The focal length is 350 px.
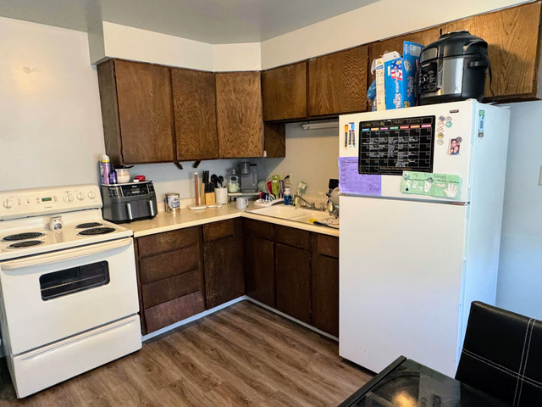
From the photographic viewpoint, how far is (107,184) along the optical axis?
2.73 m

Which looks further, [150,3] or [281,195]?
[281,195]

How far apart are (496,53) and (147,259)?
2.46m

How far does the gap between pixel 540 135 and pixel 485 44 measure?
0.72 metres

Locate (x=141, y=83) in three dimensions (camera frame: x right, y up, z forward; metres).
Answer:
(-0.99, 0.91, 2.65)

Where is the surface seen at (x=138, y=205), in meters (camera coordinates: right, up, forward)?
(-1.07, -0.02, 2.78)

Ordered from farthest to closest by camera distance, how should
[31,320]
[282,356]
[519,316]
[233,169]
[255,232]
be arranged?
[233,169], [255,232], [282,356], [31,320], [519,316]

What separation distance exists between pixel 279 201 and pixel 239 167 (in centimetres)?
60

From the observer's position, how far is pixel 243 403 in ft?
6.52

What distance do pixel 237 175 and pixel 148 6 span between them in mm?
1727

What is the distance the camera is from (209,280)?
9.42ft

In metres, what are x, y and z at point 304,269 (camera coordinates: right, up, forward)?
(0.24, -0.49, 2.60)

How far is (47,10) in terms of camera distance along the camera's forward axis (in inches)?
87.8

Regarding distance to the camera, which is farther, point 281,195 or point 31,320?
point 281,195

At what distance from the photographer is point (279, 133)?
333 centimetres

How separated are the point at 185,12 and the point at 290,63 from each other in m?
0.89

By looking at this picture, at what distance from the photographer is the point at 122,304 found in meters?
2.34

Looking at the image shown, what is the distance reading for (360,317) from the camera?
2.19 metres

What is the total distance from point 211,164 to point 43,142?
1.43 m

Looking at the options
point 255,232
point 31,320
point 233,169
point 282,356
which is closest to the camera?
point 31,320

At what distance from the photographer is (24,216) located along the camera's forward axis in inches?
94.6

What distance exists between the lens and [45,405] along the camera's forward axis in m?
1.96

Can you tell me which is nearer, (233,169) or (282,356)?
(282,356)
